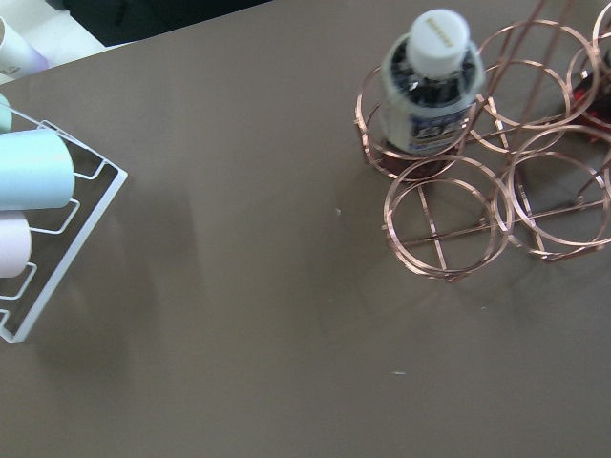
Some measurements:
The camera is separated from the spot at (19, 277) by 514 mm.
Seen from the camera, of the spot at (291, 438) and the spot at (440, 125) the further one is the spot at (291, 438).
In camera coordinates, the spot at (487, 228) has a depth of 421 mm.
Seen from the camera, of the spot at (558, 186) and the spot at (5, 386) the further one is the spot at (5, 386).
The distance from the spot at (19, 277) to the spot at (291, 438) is 361 mm.
